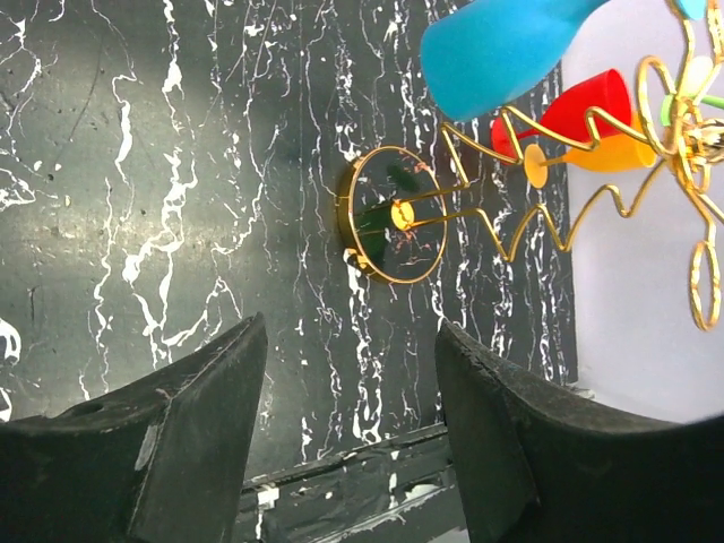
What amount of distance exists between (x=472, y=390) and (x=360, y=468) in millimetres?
409

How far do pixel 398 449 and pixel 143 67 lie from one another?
0.453 m

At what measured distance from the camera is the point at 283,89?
43.2cm

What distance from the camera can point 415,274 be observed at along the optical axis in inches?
20.05

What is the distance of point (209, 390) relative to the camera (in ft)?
0.305

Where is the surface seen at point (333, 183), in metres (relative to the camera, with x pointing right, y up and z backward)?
(-0.022, 0.095, -0.465)

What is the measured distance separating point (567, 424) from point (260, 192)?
0.379 m

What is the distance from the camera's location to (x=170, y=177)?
35.7 centimetres

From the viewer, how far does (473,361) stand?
104mm

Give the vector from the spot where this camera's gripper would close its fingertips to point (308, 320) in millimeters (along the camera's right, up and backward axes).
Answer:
(-43, -26, -286)

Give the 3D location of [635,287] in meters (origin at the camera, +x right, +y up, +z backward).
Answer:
(0.485, -0.022, -0.757)

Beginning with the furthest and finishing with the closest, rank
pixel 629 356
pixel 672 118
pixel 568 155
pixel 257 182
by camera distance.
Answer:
pixel 629 356 > pixel 568 155 > pixel 257 182 > pixel 672 118

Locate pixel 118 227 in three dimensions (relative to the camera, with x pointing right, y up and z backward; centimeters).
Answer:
(-17.7, 3.5, -33.1)

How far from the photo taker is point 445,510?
21.51 inches

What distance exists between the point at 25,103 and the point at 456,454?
1.152 feet

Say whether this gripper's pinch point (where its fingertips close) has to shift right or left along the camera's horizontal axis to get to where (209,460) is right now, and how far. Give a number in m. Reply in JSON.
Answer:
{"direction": "left", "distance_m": 0.029}

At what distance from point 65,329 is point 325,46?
0.367 meters

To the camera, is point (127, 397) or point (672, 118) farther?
point (672, 118)

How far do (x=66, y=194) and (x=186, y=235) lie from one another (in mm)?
88

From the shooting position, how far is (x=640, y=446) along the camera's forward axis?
4.3cm

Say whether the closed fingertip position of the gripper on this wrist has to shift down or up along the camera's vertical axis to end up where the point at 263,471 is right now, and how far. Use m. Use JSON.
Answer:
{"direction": "down", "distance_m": 0.157}

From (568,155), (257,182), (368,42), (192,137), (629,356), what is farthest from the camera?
(629,356)

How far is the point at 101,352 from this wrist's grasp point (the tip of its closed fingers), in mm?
251

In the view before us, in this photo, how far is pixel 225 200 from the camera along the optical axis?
1.272ft

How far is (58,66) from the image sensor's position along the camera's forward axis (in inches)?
12.26

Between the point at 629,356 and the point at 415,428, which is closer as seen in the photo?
the point at 415,428

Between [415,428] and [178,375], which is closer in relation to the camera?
[178,375]
